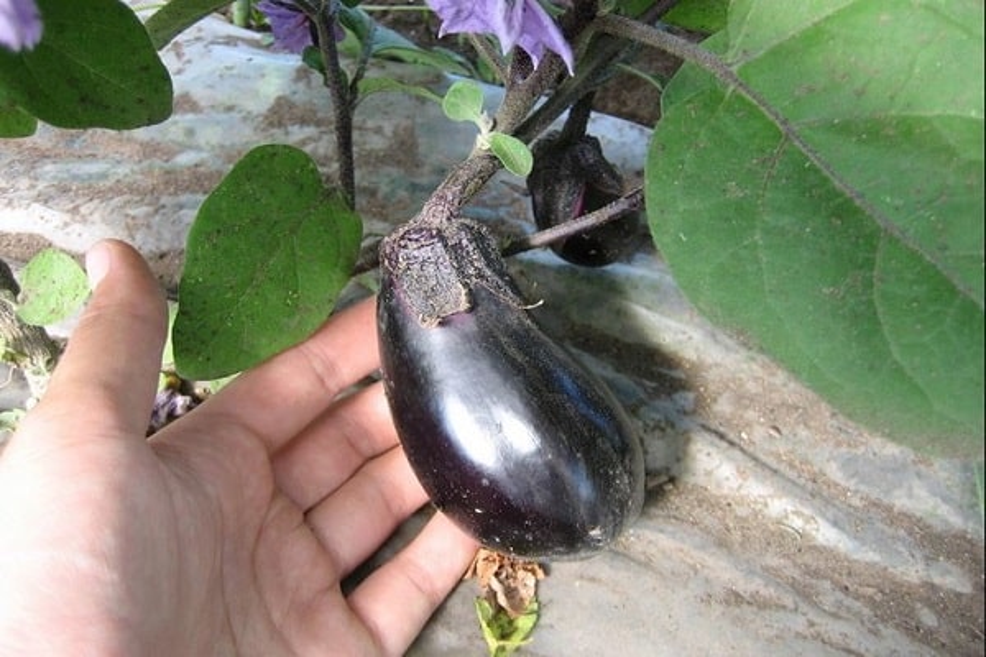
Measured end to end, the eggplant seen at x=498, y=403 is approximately 12.4 centimeters.
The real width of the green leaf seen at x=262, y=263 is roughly 5.5 centimeters.
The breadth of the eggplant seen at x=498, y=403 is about 6.4 centimeters.
